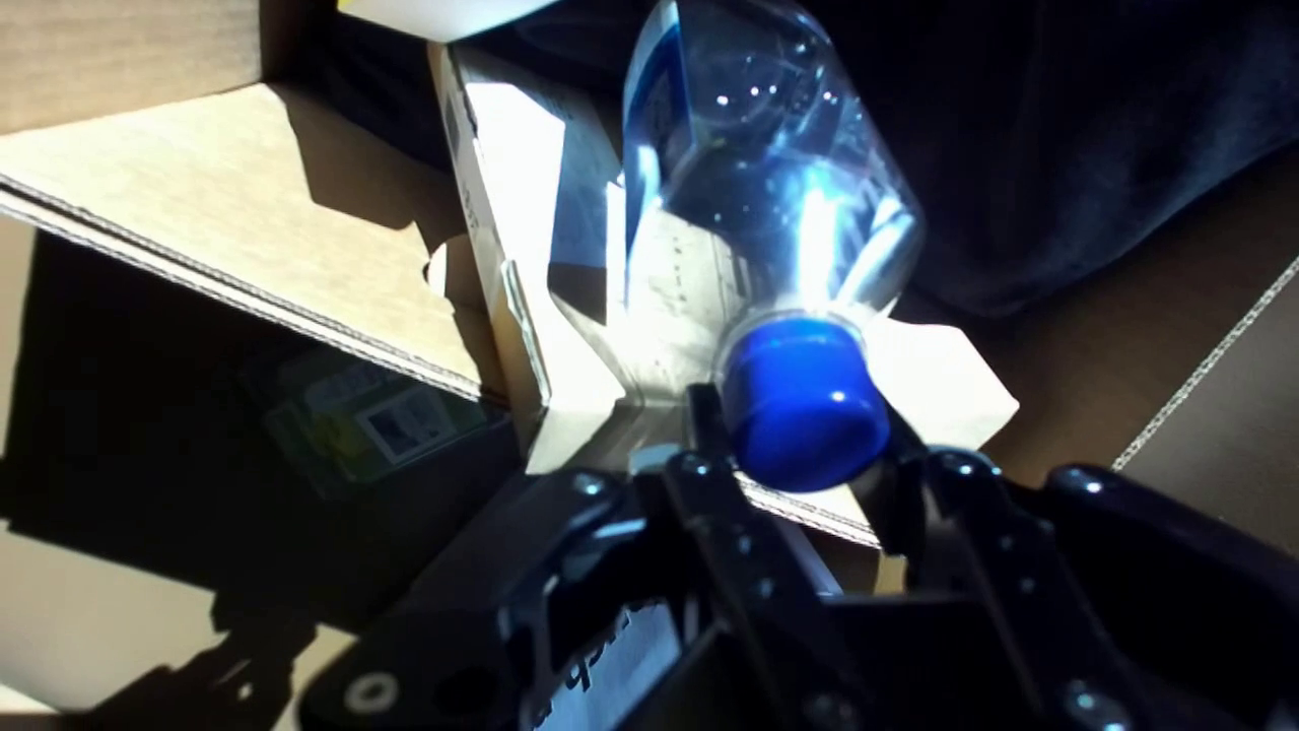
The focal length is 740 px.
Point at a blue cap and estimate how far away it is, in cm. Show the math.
Position in the image: (805, 414)
Opposite edges: (773, 321), (828, 486)
Size in the image = √((828 - 773)² + (486 - 321)²) = 174 px
True size ≈ 3.4 cm
Distance = focal length · true size / size in the image = 740 · 3.4 / 174 = 14.5 cm
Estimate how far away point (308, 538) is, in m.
0.484
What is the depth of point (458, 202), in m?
0.323
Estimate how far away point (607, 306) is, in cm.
20.5
